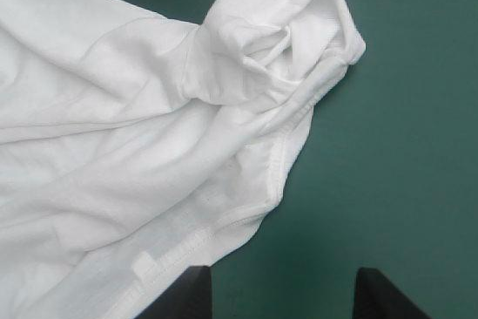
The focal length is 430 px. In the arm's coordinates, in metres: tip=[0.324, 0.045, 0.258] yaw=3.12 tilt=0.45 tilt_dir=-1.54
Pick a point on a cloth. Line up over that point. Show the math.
Cloth: at (153, 131)
Spot straight below the gripper: (285, 253)
Error right in the image ≈ -0.094 m
Error up in the image ≈ 0.084 m
Image right, in the arm's axes = (cos(yaw), sin(yaw)) = (cos(3.12), sin(3.12)) = (-1.000, 0.022)
Image up, in the arm's axes = (-sin(yaw), cos(yaw)) = (-0.022, -1.000)
Move = error right · image right + error up · image up = -0.094 · (-1.000, 0.022) + 0.084 · (-0.022, -1.000) = (0.092, -0.086) m
New position = tip + move = (0.324, 0.045) + (0.092, -0.086) = (0.416, -0.041) m
Distance to move = √(0.092² + (-0.086)²) = 0.126 m
Already lined up (within 0.02 m)? 0.126 ≥ 0.02, so no
